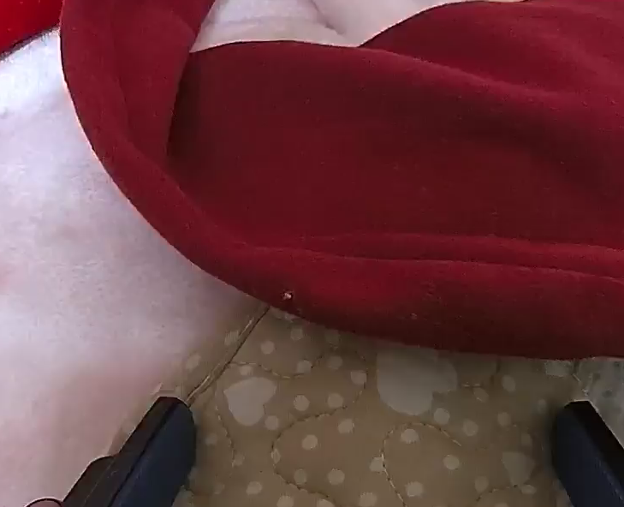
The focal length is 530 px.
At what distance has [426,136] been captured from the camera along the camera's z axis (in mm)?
132

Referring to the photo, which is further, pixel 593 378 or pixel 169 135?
pixel 169 135

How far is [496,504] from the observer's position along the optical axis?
88mm

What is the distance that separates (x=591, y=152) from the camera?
11.4cm

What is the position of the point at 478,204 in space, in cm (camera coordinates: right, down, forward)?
(3.8, -1.2, 11.8)

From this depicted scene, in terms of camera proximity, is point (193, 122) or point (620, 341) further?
point (193, 122)

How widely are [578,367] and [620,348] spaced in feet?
0.067

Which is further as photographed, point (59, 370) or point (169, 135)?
point (169, 135)

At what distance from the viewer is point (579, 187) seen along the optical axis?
11.3cm

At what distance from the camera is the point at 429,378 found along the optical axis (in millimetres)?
105

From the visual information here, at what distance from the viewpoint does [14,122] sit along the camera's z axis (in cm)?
19.9

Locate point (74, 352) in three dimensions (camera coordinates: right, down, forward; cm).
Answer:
(-6.3, 2.5, 12.7)

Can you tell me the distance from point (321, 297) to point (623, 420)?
71 millimetres

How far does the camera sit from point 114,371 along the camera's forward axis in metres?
0.121

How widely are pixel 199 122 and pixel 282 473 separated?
115mm

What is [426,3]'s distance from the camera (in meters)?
0.217

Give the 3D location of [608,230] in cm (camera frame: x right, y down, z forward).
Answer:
(6.6, -0.6, 10.5)

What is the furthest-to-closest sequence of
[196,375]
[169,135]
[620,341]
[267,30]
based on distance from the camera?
[267,30], [169,135], [196,375], [620,341]

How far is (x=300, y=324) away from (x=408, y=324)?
2.9cm

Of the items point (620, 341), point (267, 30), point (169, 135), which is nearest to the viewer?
point (620, 341)

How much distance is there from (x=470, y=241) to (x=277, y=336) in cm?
4.6

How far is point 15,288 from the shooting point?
0.144 meters

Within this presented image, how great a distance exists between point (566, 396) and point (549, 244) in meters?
0.034
